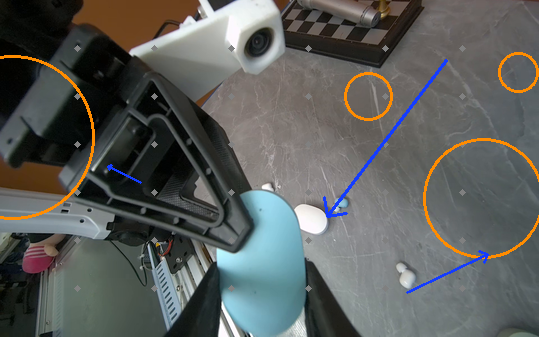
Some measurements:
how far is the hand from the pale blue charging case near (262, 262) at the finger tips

Around 20 mm to the pale blue charging case near (262, 262).

